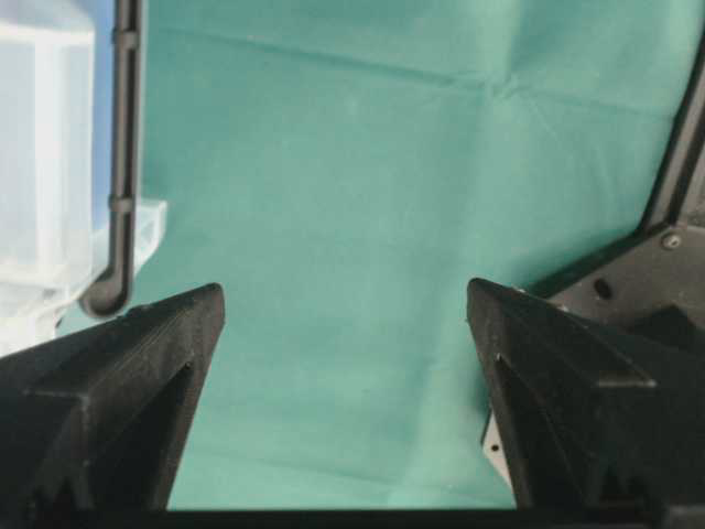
Of the case located at column 44, row 164 and the spot at column 584, row 186, the shallower in depth is the case located at column 44, row 164.
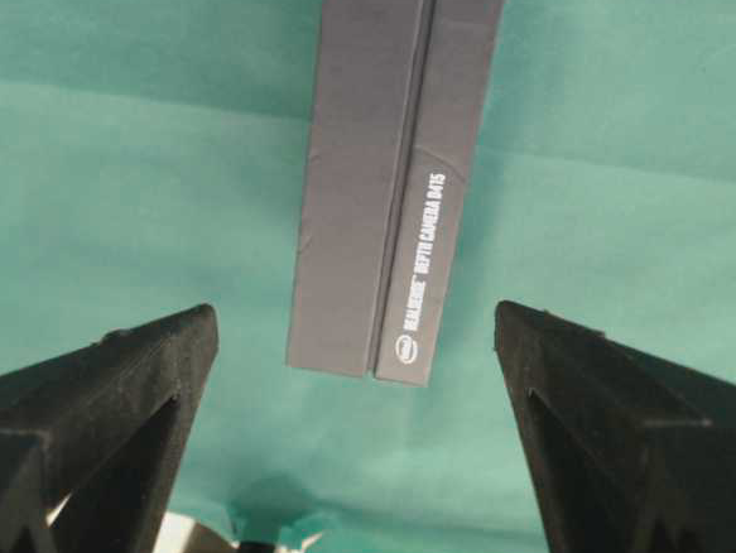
Of the dark box located at column 394, row 173 and the green cloth located at column 111, row 173, the shallower in depth is the dark box.
